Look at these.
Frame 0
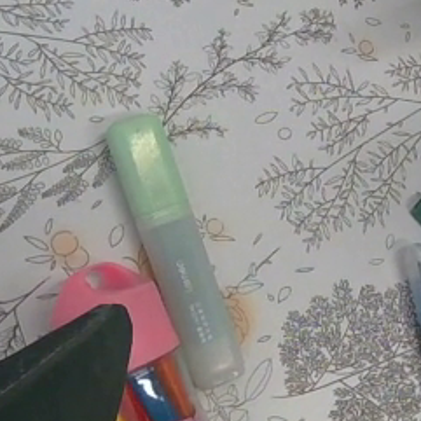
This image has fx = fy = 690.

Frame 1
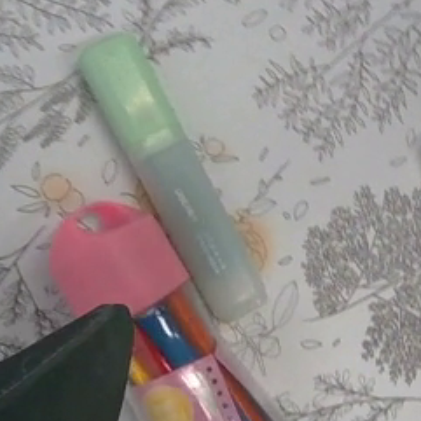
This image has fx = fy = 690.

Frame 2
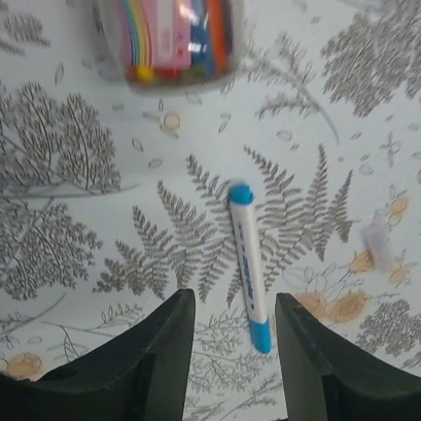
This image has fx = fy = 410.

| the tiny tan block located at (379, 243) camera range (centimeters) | 26.5 |
